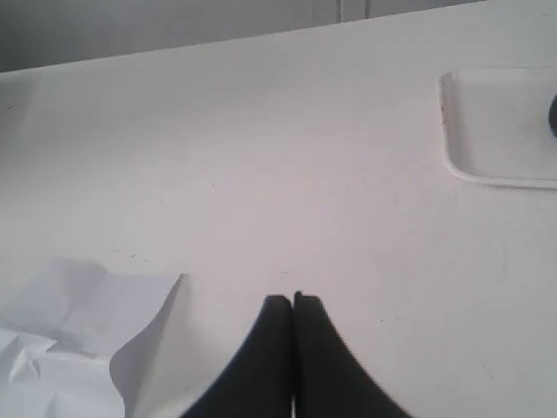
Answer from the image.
The 3D distance between point <88, 90> and the tray seen at <470, 161> comes to 44.3 cm.
The depth of point <4, 410> is 30.6 cm.
In camera coordinates, the tray seen at <470, 161> has a depth of 44.6 cm.
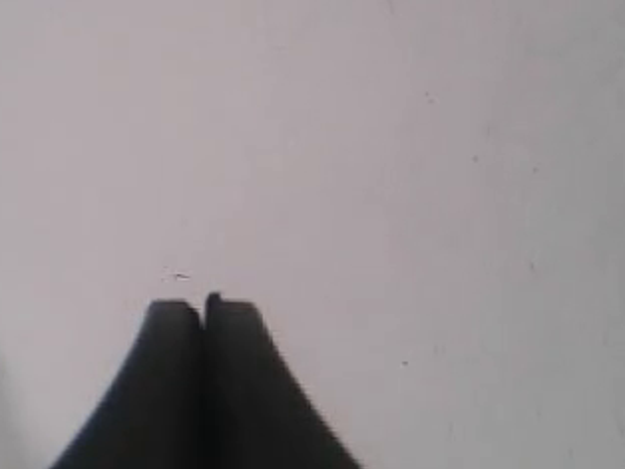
The 3D distance between point <277, 316> and point <10, 390> comes to 9.5 cm.
The depth of point <204, 62> is 34.4 cm.
In camera coordinates, point <10, 390> has a depth of 33.5 cm.
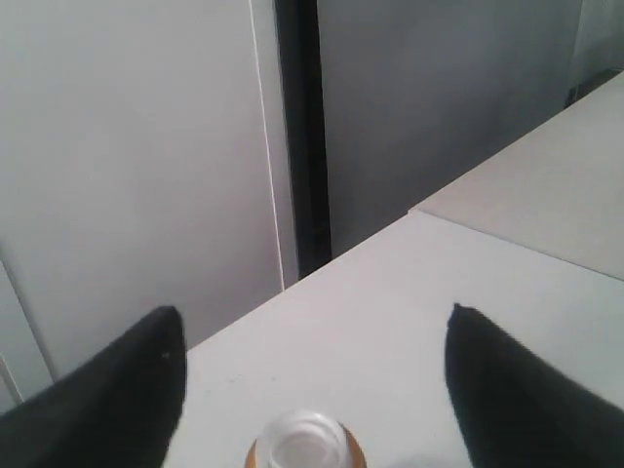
The 3D distance between point <486, 195> and the dark vertical strip seen at <297, 136> comes to 43.8 cm.
The depth of the dark vertical strip seen at <297, 136> is 108.4 cm.
In camera coordinates, point <616, 401> has a depth of 44.2 cm.
